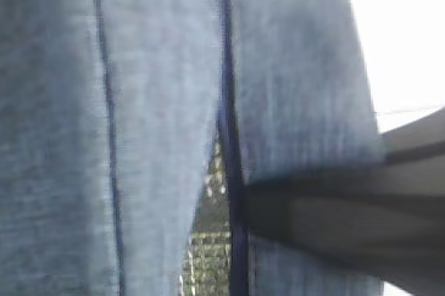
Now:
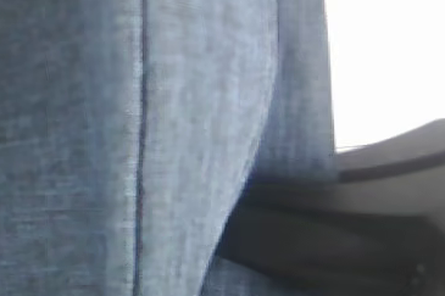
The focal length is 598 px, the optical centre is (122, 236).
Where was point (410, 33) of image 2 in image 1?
out of view
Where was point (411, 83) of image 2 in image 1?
[440, 45]
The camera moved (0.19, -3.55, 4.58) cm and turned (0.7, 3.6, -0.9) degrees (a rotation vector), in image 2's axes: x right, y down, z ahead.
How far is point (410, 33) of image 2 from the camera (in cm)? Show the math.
In image 1: out of view, so can't triangulate
Depth: about 65.6 cm
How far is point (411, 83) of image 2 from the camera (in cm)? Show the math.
In image 1: (440, 45)
Lens distortion: too large to triangulate
Depth: about 67.1 cm
